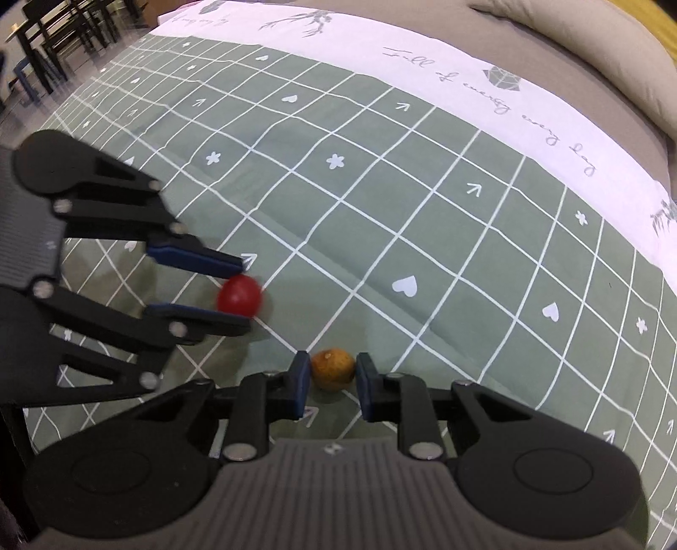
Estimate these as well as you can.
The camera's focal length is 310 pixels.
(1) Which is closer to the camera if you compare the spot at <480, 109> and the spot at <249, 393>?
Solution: spot at <249, 393>
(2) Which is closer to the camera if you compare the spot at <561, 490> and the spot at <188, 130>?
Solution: spot at <561, 490>
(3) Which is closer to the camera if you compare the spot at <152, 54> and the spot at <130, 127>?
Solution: spot at <130, 127>
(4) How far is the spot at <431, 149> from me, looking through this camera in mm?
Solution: 232
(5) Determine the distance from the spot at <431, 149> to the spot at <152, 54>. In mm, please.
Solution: 493
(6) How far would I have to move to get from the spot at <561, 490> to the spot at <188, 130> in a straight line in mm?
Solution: 347
